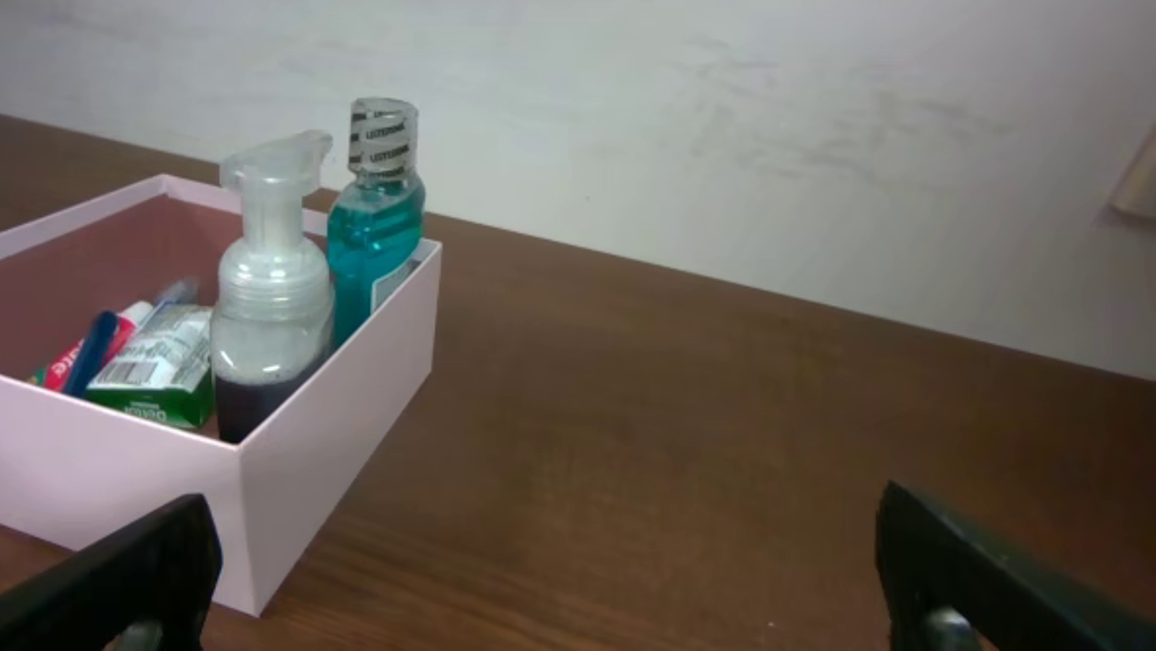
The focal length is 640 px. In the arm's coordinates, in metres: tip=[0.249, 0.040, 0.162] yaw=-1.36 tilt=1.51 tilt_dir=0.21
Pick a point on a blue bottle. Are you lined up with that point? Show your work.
Blue bottle: pixel (379, 208)
Going straight down, the gripper lands: below the image
Gap right in the image ≈ -0.065 m
Gap up in the image ≈ 0.216 m
Image right, in the arm's axes = (cos(yaw), sin(yaw)) = (cos(-1.36), sin(-1.36)) = (0.209, -0.978)
Image up, in the arm's axes = (-sin(yaw), cos(yaw)) = (0.978, 0.209)
Move = gap right × image right + gap up × image up = -0.065 × (0.209, -0.978) + 0.216 × (0.978, 0.209) = (0.198, 0.109) m
New position = tip + move = (0.249, 0.040) + (0.198, 0.109) = (0.447, 0.149) m
Distance to move = √(0.198² + 0.109²) = 0.226 m
Lined up (within 0.02 m)? 0.226 ≥ 0.02, so no
